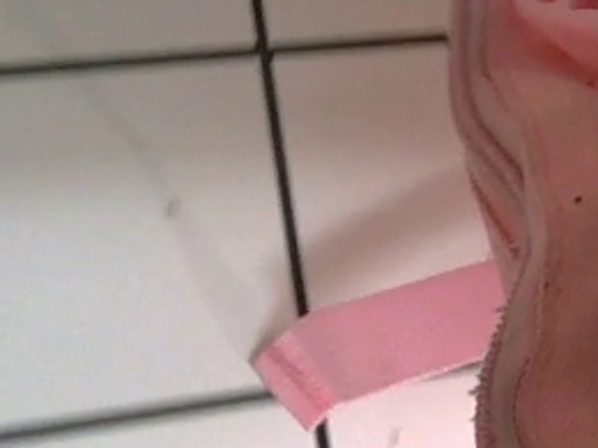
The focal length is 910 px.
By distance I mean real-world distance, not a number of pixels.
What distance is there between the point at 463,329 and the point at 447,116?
65 millimetres

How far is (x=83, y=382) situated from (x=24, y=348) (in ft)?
0.059

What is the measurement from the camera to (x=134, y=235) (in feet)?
0.872

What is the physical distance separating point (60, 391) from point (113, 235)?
0.045 meters

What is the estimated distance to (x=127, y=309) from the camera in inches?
10.30

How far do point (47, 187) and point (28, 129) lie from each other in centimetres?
1.7

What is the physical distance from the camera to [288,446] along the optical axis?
256mm

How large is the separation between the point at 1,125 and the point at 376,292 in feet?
0.369

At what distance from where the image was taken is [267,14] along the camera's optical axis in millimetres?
280

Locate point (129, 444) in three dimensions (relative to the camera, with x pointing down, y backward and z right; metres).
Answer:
(0.060, -0.254, -0.046)

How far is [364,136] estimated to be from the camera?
275 mm

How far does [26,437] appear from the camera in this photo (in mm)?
254

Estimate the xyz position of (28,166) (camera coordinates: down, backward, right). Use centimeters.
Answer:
(-1.5, -26.8, -7.3)

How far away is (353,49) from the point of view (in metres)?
0.280

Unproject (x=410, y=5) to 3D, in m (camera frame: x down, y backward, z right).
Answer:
(-0.066, -0.284, 0.035)

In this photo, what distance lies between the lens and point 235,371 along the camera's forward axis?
0.851 ft

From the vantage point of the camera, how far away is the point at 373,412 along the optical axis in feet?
0.849

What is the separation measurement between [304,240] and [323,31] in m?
0.063
